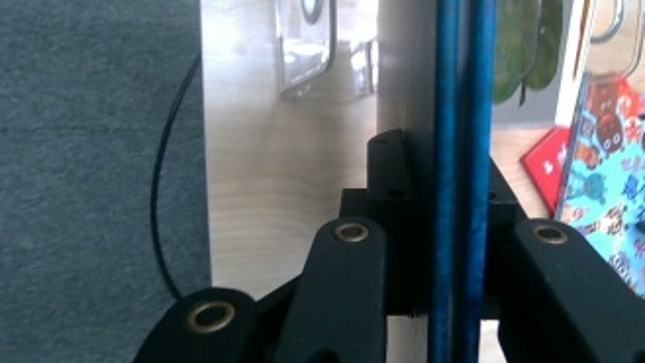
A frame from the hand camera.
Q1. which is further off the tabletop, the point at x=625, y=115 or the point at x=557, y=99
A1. the point at x=557, y=99

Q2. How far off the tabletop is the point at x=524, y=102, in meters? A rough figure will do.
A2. 0.10 meters

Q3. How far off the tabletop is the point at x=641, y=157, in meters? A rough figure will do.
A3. 0.02 meters

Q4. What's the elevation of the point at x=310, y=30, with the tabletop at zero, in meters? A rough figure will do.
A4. 0.00 meters

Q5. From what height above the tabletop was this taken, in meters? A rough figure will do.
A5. 0.36 meters

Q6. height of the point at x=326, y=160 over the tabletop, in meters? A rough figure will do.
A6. 0.00 meters

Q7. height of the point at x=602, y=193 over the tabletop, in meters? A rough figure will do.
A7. 0.02 meters

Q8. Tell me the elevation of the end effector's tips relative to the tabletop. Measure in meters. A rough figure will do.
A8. 0.26 meters

